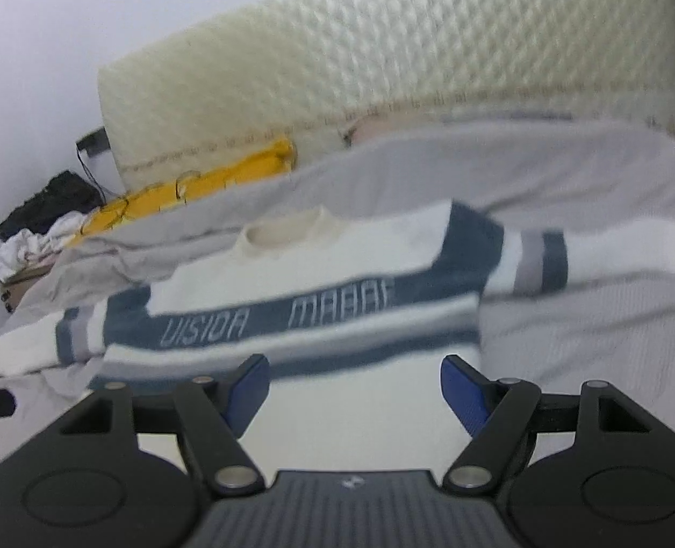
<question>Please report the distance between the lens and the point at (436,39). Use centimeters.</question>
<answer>86.5 cm.</answer>
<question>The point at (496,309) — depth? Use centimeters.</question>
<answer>43.9 cm.</answer>
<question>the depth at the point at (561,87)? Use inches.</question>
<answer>33.9 in.</answer>
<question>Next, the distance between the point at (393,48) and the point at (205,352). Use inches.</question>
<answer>33.8 in.</answer>
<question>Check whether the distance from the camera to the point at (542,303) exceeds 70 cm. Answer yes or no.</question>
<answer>No.</answer>
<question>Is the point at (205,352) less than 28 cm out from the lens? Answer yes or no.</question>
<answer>No.</answer>
